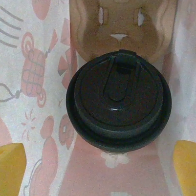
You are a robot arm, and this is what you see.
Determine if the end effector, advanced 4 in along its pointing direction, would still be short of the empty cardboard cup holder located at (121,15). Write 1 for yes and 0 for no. 1
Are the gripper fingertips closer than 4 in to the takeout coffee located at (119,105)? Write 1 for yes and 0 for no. 1
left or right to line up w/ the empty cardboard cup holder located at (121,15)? right
